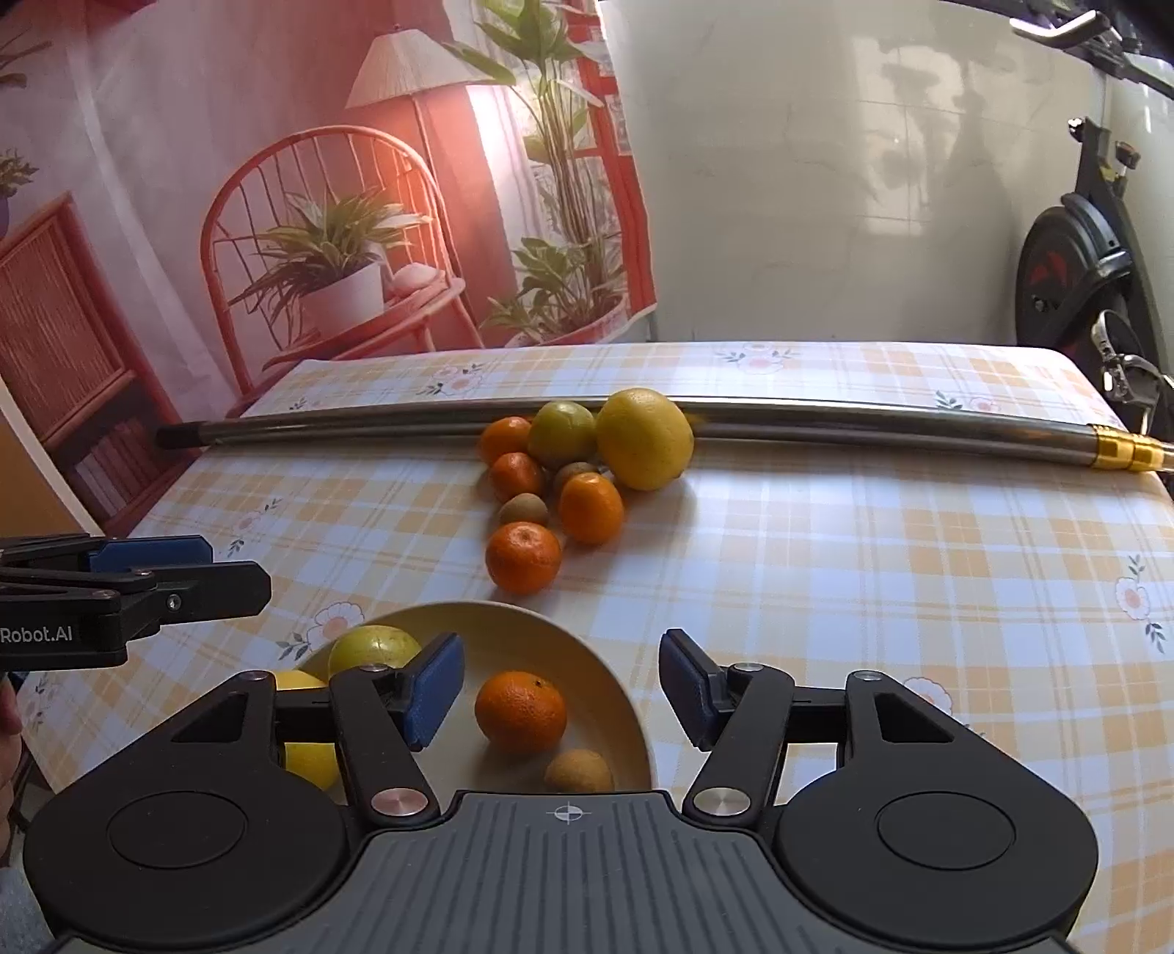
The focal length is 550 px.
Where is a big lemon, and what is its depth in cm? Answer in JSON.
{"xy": [642, 432], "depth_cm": 30.2}
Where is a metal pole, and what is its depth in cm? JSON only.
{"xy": [731, 419], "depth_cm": 33.3}
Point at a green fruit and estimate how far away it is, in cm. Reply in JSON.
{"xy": [365, 643], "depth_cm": 22.8}
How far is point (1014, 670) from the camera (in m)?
0.18
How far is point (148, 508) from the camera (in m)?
0.65
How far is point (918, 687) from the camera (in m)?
0.20
